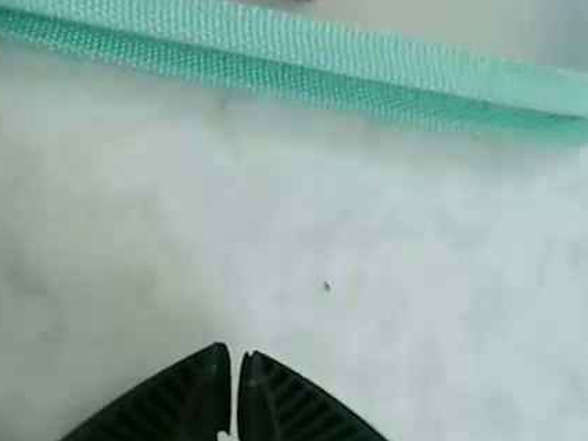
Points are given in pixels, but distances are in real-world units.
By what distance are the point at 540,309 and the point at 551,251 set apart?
0.051ft

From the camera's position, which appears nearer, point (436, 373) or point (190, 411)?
point (190, 411)

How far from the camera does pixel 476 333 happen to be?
0.159 metres

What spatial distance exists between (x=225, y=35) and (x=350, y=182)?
0.047m

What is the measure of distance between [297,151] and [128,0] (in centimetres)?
5.2

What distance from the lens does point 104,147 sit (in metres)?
0.150

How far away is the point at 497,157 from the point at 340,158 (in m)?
0.042

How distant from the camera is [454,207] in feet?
0.537

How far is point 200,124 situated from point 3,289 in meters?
0.061

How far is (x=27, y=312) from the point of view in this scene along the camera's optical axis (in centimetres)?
14.0

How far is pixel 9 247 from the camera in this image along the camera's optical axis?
14.2 centimetres

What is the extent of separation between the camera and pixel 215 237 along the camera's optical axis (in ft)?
0.496

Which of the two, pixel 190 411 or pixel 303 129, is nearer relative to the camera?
pixel 190 411

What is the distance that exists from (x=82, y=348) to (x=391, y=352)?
0.074m

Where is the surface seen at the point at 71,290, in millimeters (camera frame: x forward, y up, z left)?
(143, -16, 52)

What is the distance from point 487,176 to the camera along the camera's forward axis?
16.7 centimetres

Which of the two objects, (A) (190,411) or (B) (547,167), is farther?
(B) (547,167)

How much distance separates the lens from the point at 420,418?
6.00 inches

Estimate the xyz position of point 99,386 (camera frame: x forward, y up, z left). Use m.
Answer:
(0.140, -0.038, 0.045)

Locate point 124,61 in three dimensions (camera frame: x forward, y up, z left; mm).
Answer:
(146, 37, 39)

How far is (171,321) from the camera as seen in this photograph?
146mm
